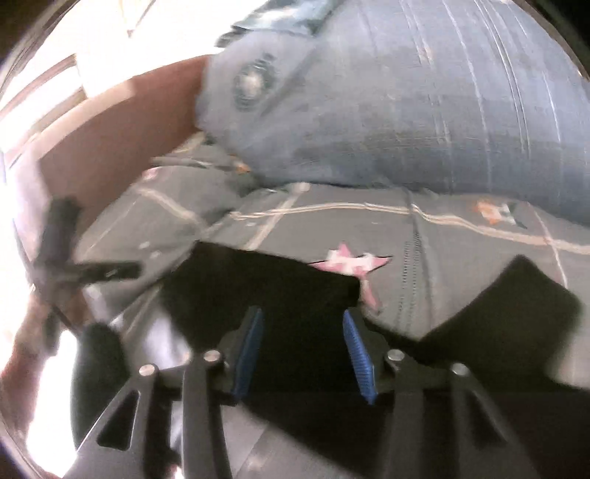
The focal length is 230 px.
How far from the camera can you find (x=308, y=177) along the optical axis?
1.500 ft

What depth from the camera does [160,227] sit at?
0.40 meters

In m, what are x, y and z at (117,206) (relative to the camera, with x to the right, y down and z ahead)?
(-0.461, -0.118, 0.426)

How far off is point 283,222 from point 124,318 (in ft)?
1.10

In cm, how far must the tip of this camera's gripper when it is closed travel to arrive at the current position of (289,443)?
11.0

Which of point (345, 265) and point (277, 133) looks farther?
point (277, 133)

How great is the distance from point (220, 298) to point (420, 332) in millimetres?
218

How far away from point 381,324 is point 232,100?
0.59 meters

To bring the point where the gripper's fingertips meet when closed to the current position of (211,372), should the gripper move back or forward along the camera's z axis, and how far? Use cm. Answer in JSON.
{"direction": "back", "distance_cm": 6.3}

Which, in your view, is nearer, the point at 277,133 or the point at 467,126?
the point at 467,126

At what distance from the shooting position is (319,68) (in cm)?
33.1

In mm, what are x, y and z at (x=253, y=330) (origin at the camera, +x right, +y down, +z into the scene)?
(-21, 34, 96)

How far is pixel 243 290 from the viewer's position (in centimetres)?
24.9

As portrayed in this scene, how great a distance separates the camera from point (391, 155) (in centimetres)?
34.6

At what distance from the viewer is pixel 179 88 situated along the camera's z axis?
54.9cm

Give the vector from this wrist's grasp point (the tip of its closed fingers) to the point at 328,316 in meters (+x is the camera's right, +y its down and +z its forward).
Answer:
(0.023, 0.016, 0.054)

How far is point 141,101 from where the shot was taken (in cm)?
46.4

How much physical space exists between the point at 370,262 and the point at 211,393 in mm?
212

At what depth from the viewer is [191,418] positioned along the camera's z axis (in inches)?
1.77

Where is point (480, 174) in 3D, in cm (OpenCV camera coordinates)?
(29.6, -13.1, 26.9)

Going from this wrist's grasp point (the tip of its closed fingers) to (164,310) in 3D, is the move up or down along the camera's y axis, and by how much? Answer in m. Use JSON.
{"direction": "down", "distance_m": 0.050}

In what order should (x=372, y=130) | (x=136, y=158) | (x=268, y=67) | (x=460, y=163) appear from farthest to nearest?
(x=136, y=158) > (x=268, y=67) > (x=372, y=130) > (x=460, y=163)

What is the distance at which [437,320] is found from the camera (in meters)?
0.16

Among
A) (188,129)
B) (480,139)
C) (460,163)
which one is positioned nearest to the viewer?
(480,139)

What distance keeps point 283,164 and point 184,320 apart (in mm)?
371

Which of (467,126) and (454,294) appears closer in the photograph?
(454,294)

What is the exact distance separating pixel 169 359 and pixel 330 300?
215 mm
